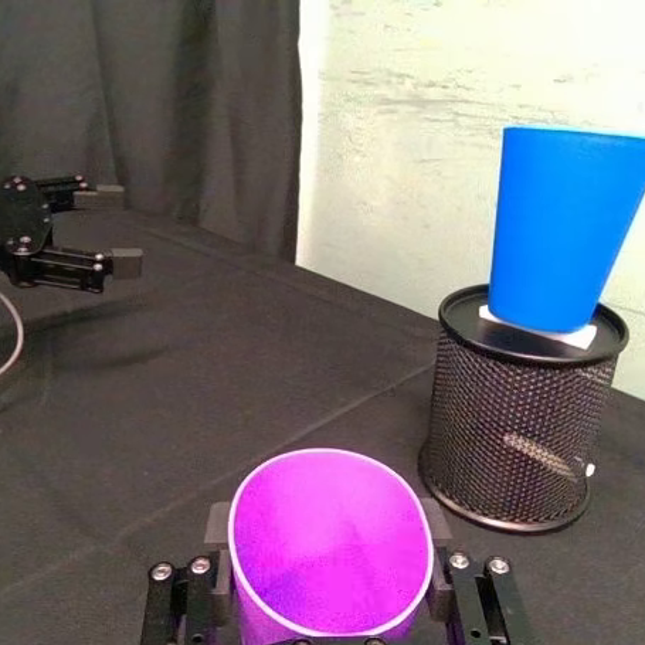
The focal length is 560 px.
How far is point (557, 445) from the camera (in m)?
0.247
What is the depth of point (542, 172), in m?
0.214
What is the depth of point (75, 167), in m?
0.787
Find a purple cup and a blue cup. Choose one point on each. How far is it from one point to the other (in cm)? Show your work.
Purple cup: pixel (332, 552), depth: about 17.1 cm
Blue cup: pixel (571, 187), depth: about 20.9 cm
Difference in the image plane: about 15.5 cm
Depth difference = 20.9 - 17.1 = 3.8 cm
Total distance = sqrt(difference in the image plane^2 + depth difference^2) = sqrt(15.5^2 + 3.8^2) = 16.0 cm
